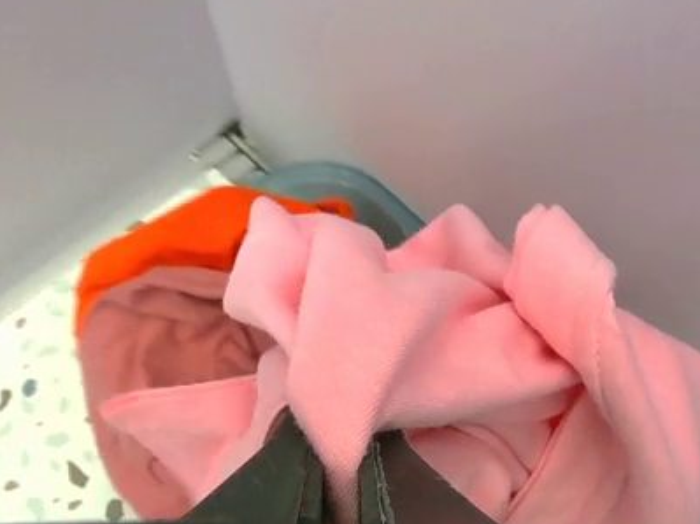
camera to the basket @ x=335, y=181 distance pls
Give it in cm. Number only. 56.8
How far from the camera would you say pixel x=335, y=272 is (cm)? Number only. 13.5
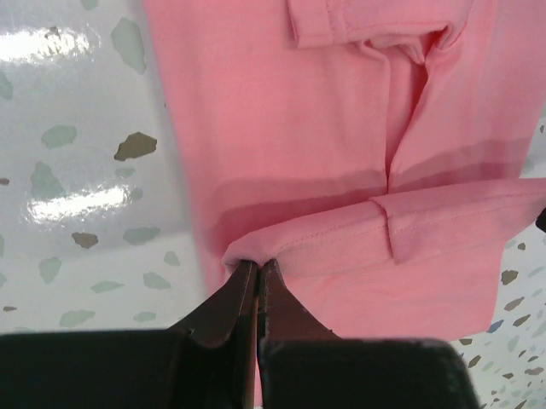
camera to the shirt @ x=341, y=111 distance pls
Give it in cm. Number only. 16.5
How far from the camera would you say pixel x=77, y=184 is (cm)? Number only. 14.6
